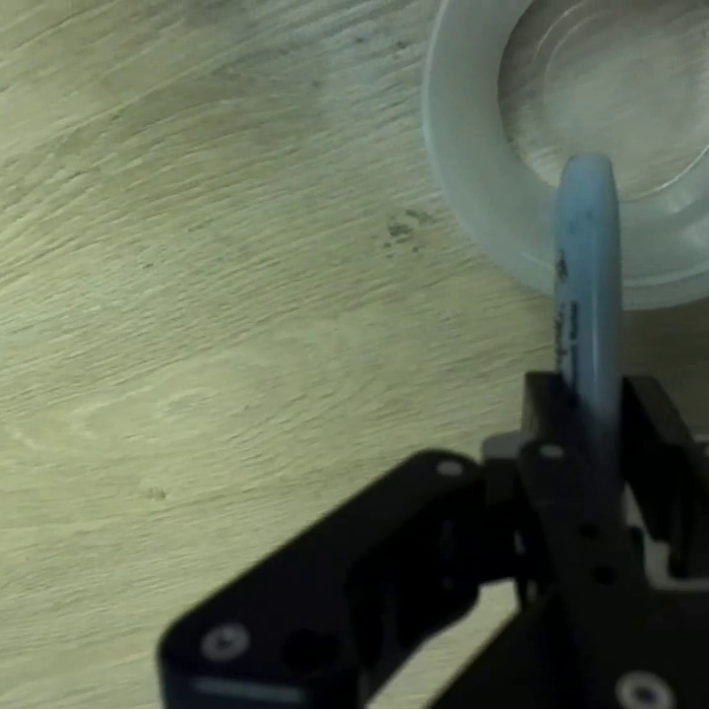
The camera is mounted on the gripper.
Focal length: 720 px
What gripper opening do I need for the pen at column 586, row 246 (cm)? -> 1.5cm
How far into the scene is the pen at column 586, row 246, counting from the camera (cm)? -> 16.1cm
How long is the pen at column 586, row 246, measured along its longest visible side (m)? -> 0.066m
